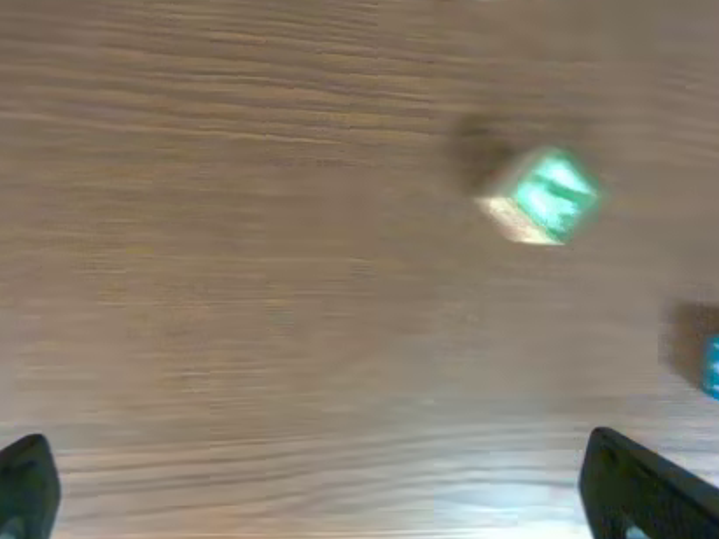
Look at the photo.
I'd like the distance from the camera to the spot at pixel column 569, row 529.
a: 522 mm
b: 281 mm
b

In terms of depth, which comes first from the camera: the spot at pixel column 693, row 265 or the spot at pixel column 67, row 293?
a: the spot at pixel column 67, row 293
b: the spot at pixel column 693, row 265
a

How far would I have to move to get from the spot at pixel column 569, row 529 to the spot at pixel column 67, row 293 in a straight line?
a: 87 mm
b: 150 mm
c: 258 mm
c

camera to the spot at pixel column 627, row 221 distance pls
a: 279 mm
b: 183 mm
a

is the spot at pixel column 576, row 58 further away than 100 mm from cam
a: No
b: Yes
b

